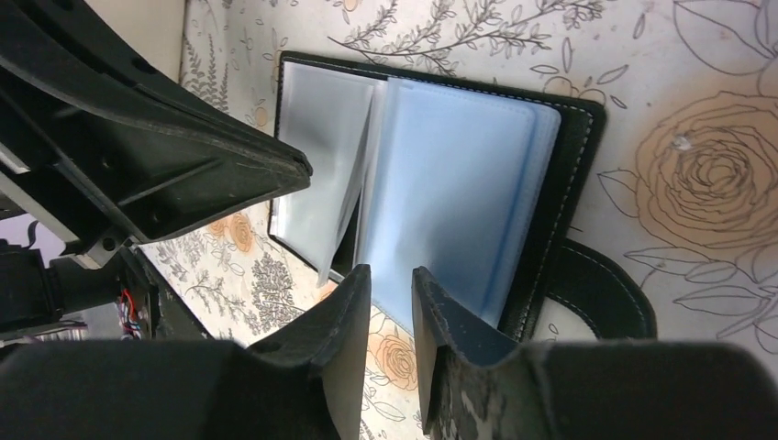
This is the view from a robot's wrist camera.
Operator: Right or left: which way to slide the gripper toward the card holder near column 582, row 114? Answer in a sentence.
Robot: To reach the card holder near column 582, row 114, the hand has to go right.
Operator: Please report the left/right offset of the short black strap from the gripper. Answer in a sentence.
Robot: The side-to-side move that centers the gripper on the short black strap is 63 millimeters to the right.
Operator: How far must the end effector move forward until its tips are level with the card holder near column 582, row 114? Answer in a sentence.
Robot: In the gripper's forward direction, the gap from the tips to the card holder near column 582, row 114 measures 16 millimeters.
